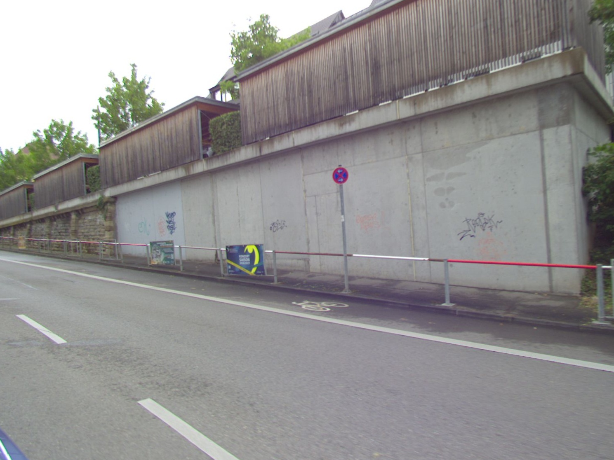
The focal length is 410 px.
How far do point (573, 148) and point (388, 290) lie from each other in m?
5.31

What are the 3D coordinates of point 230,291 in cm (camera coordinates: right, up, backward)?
(-201, -158, -1097)

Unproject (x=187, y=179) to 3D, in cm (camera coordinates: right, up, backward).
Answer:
(-508, 207, -1765)

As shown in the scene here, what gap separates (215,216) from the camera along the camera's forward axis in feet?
53.7

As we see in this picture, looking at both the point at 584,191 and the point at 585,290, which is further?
the point at 584,191

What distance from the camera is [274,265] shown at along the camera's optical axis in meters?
14.0

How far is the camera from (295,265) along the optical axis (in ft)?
43.9

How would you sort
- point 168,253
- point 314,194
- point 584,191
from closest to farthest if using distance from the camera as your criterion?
point 584,191 < point 314,194 < point 168,253

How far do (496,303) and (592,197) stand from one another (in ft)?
9.56

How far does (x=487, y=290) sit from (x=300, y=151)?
6824 mm

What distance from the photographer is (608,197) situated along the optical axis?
8052 millimetres

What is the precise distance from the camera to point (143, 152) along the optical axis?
66.1 feet

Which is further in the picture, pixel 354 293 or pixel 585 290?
pixel 354 293

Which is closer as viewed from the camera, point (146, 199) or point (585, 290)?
point (585, 290)

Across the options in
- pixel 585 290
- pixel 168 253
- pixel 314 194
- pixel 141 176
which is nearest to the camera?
pixel 585 290

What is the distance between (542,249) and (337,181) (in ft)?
18.4

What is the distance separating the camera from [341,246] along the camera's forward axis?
472 inches

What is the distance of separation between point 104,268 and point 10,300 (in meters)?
8.12

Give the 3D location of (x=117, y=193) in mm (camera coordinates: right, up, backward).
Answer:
(-9985, 1887, -22080)

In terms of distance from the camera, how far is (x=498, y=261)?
899cm

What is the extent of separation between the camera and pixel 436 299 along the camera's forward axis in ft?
27.9

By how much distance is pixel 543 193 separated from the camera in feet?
28.9

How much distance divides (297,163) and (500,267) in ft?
22.2
